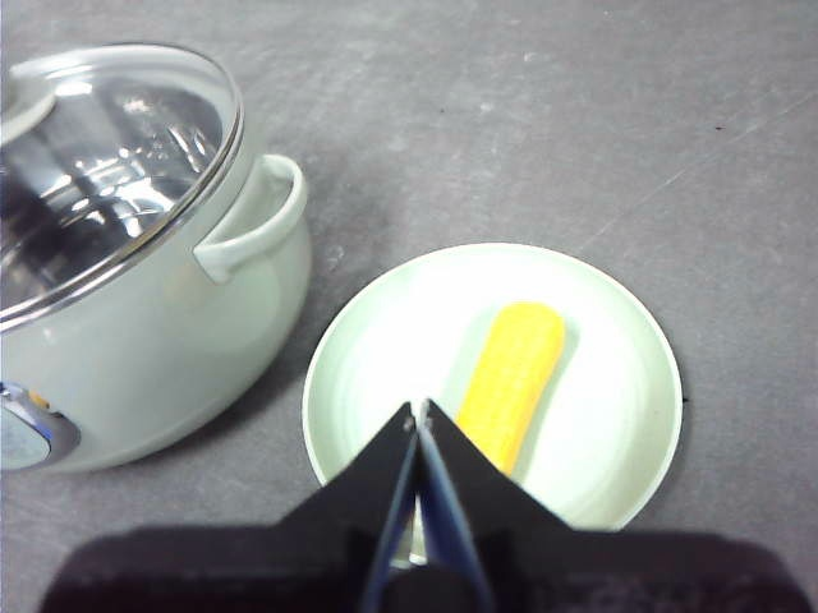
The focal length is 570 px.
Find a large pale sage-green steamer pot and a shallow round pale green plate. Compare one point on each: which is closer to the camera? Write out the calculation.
Large pale sage-green steamer pot: at (154, 332), depth ≈ 26.7 cm
Shallow round pale green plate: at (615, 422), depth ≈ 30.6 cm
Compare the depths: 26.7 < 30.6
Closer to the camera: large pale sage-green steamer pot
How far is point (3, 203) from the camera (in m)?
0.381
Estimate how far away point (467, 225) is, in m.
0.424
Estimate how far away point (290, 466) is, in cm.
32.5
